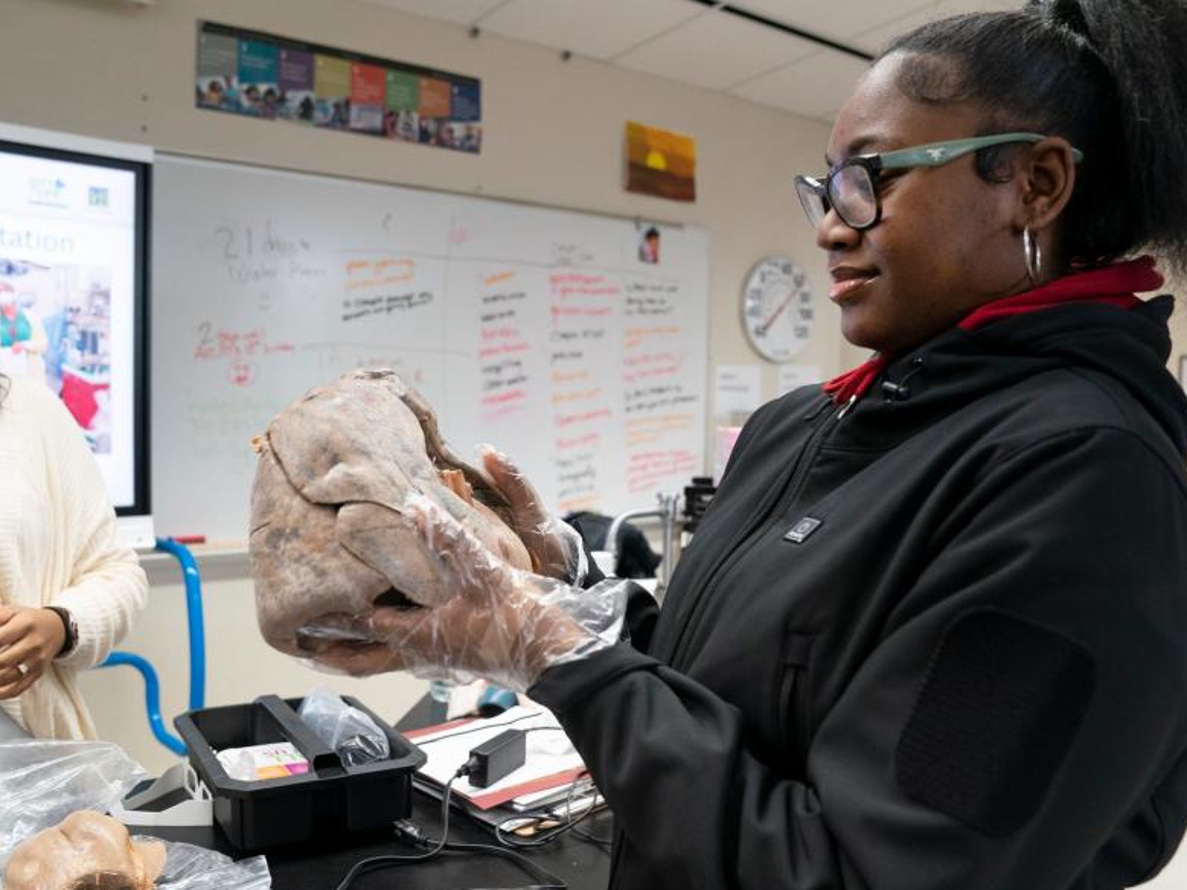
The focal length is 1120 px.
* **the clear plastic glove at (473,617) depth:** 0.607 meters
* **longest side of the eyeglasses with teal frames:** 0.159 meters
* **the black tray at (299,793) to the preserved lung specimen at (357,506) dist:** 0.408 meters
* **nearer item, the eyeglasses with teal frames vs the black cable at (431,854):** the eyeglasses with teal frames
